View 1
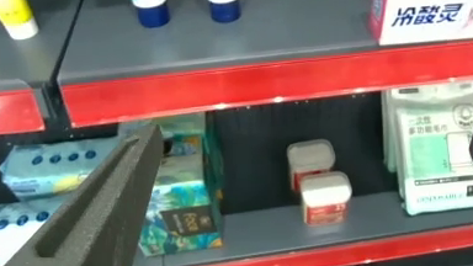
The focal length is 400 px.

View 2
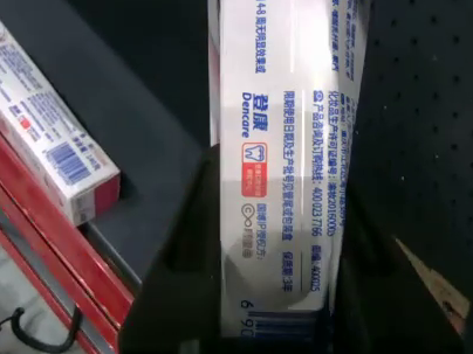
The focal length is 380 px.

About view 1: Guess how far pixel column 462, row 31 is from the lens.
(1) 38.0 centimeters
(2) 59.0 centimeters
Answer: 1
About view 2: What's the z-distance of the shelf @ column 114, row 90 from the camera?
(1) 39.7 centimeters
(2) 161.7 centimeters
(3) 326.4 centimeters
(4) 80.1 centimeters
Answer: 1
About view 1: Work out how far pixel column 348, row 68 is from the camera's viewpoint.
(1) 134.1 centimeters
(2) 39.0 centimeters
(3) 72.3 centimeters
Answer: 2
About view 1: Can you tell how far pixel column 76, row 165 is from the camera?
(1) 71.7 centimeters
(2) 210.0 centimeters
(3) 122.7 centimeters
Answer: 1
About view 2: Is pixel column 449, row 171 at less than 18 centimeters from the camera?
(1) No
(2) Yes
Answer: 1
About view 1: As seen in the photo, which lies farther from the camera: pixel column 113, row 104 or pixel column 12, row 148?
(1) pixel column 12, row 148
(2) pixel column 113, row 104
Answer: 1
